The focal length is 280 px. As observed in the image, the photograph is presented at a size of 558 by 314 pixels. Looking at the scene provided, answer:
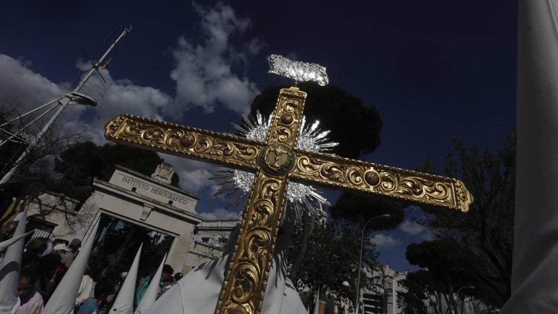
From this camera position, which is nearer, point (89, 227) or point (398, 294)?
point (89, 227)

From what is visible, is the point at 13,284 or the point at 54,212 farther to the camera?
the point at 54,212

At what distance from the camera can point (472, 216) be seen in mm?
9422

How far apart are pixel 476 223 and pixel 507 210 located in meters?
1.05

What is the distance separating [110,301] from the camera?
219 inches

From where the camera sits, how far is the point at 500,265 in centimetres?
850

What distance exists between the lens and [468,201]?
7.66 feet

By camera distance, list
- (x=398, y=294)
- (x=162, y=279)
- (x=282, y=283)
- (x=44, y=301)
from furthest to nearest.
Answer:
(x=398, y=294)
(x=162, y=279)
(x=44, y=301)
(x=282, y=283)

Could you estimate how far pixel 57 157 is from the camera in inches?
437

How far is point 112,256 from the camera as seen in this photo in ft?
19.6

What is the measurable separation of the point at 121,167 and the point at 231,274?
17760 mm

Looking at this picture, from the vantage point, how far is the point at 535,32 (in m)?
0.80

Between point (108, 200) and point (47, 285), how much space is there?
12.8 metres

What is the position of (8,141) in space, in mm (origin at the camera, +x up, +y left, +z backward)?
(490, 8605, -8883)

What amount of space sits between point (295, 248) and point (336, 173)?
12.0m

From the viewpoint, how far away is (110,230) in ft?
79.9

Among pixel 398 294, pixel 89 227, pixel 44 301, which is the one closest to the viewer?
pixel 44 301

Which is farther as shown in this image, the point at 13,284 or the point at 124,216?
the point at 124,216

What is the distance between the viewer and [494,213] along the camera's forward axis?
943 centimetres

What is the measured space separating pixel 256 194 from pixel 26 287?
297 centimetres

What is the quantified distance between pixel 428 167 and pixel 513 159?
2753 millimetres

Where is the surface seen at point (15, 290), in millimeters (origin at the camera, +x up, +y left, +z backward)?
(-1244, 2452, -2605)

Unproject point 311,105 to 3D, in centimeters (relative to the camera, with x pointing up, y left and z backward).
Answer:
(212, -133, -1148)
